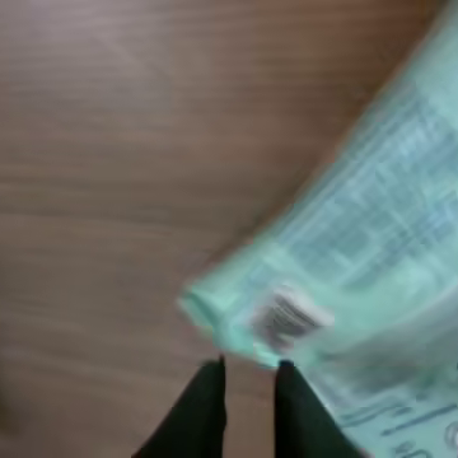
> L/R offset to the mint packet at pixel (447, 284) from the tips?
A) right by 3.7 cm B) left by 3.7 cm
A) right by 3.7 cm
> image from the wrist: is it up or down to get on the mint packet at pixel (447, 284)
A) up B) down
A) up
